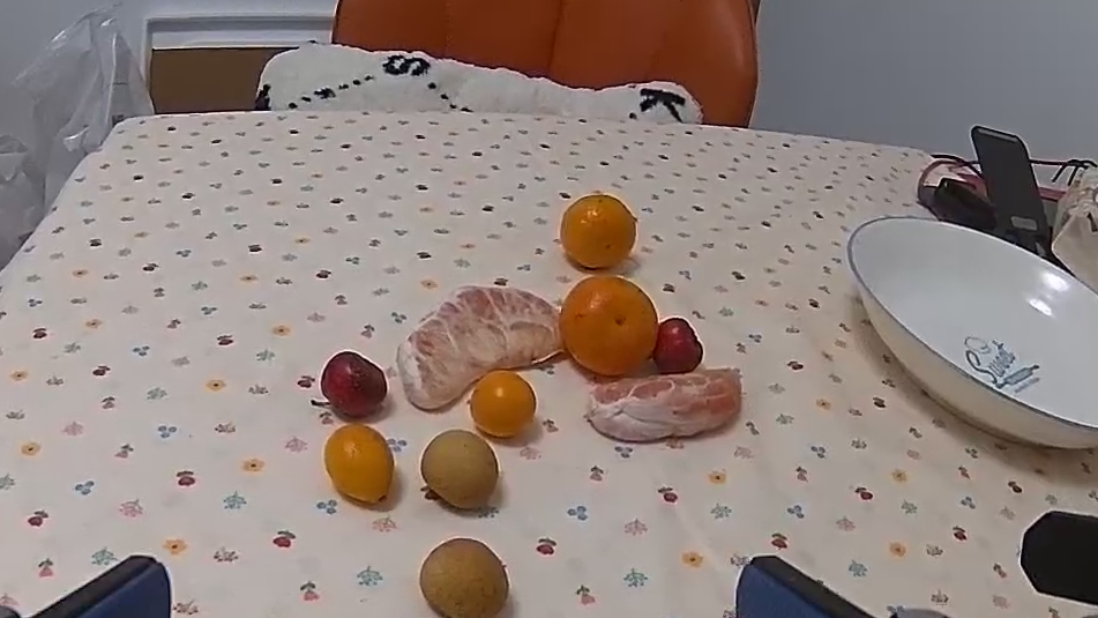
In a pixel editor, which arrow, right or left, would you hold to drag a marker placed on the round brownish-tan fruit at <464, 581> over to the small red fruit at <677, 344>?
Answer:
Right.
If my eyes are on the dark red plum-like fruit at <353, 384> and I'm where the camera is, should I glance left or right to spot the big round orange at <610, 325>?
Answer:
Right.
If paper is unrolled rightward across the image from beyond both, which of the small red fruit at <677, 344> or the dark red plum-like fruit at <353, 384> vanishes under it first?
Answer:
The dark red plum-like fruit.
